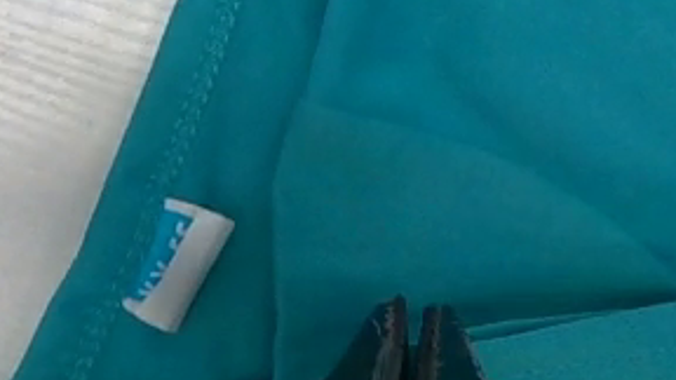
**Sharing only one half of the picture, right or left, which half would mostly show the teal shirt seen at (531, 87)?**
Right.

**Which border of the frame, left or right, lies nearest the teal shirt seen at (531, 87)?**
Right.

